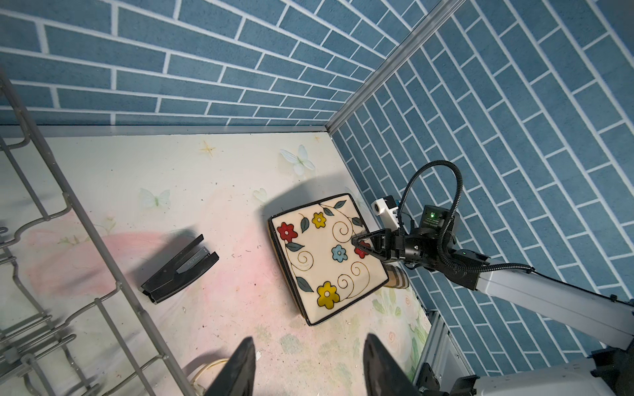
> If you cut the picture in two and binned the half with the black stapler, which half, left or right, did you bin?
(a) right
(b) left
(b) left
> Pushing the black stapler leftward: does that bring it nearer the image centre?
(a) no
(b) yes
(a) no
